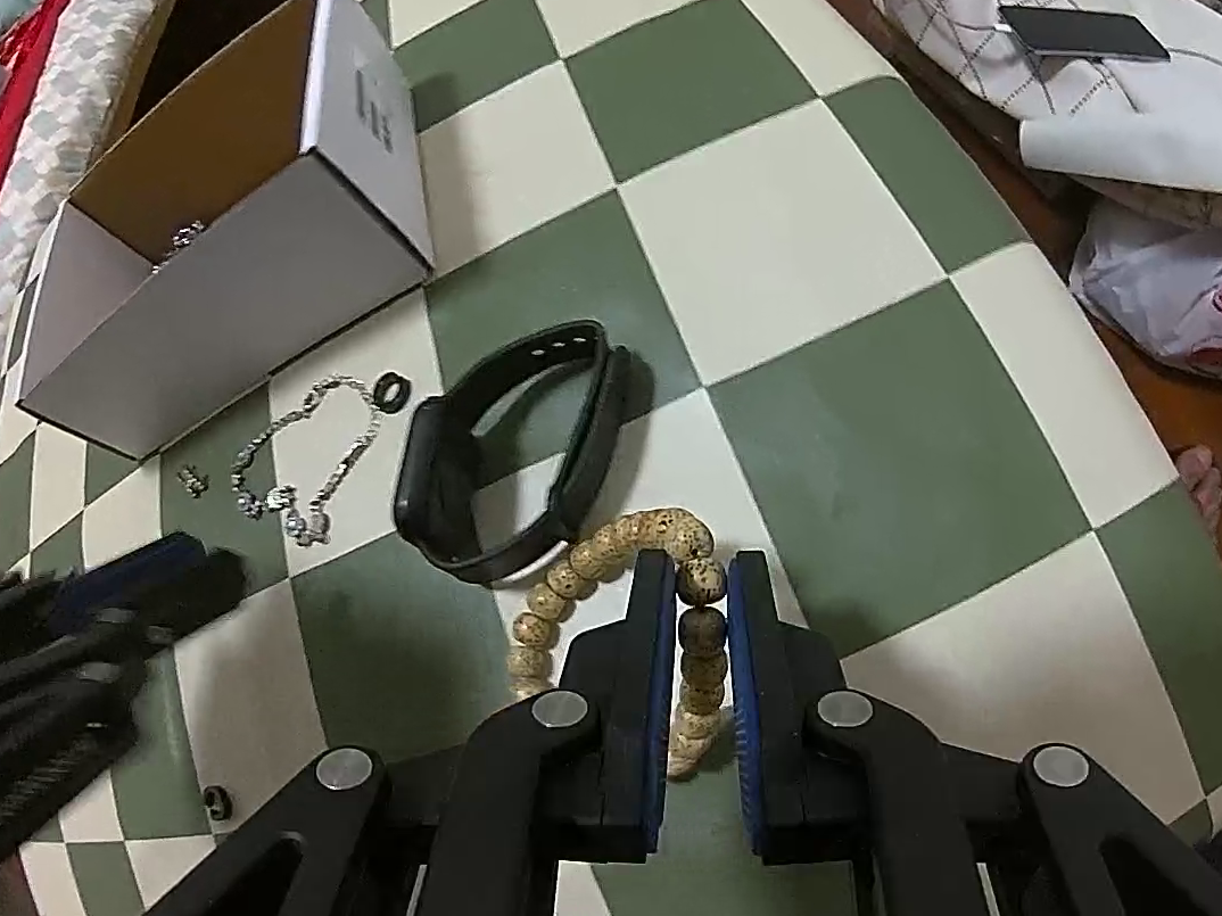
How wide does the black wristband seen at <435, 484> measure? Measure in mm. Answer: It measures about 51 millimeters.
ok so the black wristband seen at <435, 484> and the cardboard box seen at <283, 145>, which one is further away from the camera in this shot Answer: The cardboard box is the more distant one.
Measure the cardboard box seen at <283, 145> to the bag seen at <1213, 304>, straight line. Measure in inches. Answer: roughly 24.7 inches
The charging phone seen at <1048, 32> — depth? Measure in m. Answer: Approximately 0.482 meters.
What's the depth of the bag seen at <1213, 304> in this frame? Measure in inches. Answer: Approximately 17.6 inches.
